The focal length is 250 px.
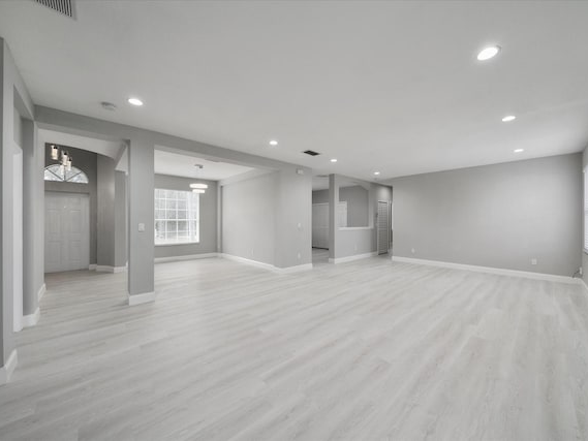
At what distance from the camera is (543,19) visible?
5.30ft

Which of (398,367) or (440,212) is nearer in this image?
(398,367)

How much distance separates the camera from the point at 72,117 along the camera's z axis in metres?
3.41

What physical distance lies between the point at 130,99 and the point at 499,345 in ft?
15.7

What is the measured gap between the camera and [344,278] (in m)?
5.47

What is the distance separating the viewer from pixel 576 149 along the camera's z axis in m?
4.51

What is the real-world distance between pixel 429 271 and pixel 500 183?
263 centimetres

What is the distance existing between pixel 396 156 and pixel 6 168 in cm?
560

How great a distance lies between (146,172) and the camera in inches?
156

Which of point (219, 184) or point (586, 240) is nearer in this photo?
point (586, 240)

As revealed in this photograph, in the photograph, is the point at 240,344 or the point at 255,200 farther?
the point at 255,200

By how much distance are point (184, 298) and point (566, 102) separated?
18.8 ft

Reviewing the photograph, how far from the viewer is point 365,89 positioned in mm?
2593

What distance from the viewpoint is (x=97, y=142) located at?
459 centimetres

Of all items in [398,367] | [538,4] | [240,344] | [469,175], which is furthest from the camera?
[469,175]

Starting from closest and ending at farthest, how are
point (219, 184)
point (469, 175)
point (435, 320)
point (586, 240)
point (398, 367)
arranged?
point (398, 367)
point (435, 320)
point (586, 240)
point (469, 175)
point (219, 184)

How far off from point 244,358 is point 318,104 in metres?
2.83

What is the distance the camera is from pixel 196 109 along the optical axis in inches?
126

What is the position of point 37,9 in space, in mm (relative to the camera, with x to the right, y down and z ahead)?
(-1710, -1414, 1754)

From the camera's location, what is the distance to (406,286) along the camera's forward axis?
4.69 metres

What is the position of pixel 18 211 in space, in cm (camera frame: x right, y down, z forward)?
(-317, -11, 303)

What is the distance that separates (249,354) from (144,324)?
159 cm

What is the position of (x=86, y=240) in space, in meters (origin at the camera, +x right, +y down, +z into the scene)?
(-5.43, 0.51, 6.83)
